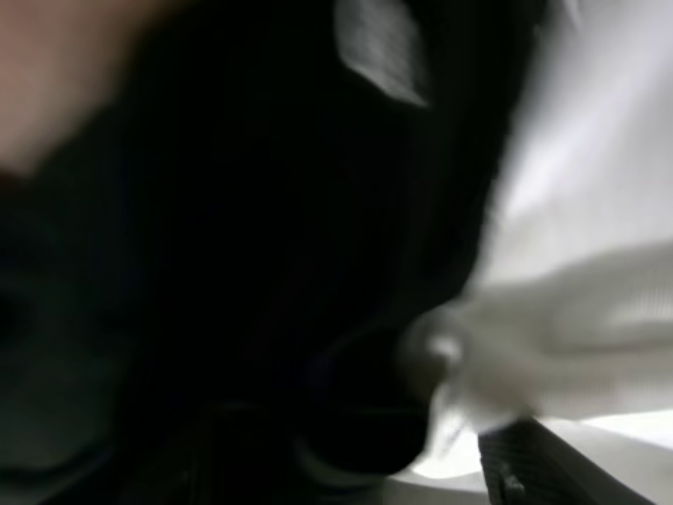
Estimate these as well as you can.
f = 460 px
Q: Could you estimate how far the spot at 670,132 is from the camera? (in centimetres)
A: Roughly 7.4 cm.
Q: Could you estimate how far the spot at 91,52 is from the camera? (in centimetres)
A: Roughly 10.5 cm.
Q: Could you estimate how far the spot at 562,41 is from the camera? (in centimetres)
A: Roughly 7.4 cm.
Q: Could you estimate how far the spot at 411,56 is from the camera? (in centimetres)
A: Roughly 8.3 cm.
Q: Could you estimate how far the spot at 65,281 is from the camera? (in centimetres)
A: Roughly 13.2 cm.
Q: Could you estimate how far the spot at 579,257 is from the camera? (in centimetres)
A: Roughly 8.9 cm.
